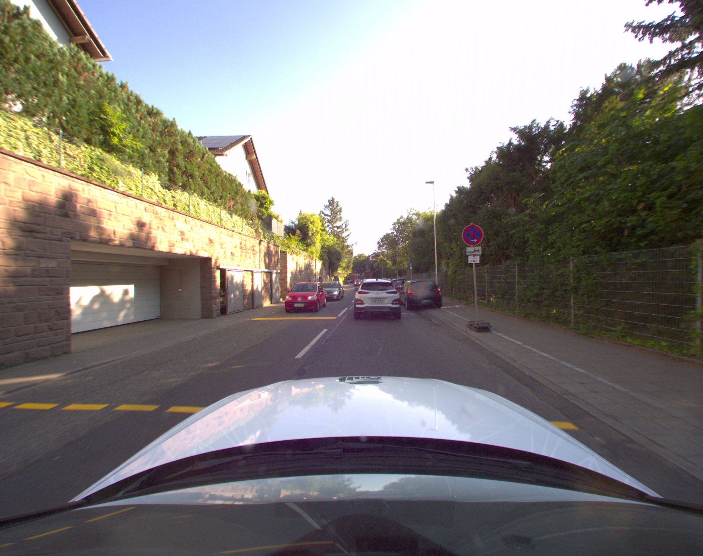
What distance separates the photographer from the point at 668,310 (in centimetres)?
529

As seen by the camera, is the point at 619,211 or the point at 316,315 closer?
the point at 619,211

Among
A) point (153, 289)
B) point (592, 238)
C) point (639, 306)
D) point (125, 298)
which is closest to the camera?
point (639, 306)

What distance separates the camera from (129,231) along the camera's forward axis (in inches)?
284

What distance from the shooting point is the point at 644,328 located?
5611 mm

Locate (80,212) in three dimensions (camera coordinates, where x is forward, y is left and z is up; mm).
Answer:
(5978, 6272, 1429)

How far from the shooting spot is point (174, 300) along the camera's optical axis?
11.0 metres

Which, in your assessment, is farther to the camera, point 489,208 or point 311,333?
point 489,208

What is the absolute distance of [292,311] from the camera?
1280 cm

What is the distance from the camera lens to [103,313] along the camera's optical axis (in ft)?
29.0

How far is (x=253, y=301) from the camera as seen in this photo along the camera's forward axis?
47.2 ft

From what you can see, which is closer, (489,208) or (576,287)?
(576,287)

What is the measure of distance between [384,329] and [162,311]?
958 cm

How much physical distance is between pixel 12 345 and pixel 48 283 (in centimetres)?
123

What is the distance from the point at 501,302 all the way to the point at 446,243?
6.33 m

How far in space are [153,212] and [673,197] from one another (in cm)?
1258

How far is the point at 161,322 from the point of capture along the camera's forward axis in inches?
394

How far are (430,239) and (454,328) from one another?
20056mm

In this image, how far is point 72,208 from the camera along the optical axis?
587cm

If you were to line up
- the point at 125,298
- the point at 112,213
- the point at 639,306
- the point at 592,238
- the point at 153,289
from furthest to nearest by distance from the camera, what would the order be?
the point at 153,289 → the point at 125,298 → the point at 112,213 → the point at 592,238 → the point at 639,306

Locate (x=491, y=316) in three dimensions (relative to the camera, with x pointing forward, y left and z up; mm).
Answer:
(9260, -4756, -1409)

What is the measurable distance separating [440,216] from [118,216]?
16763 millimetres

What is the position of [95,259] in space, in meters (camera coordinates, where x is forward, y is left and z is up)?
(8.22, 8.16, 0.54)
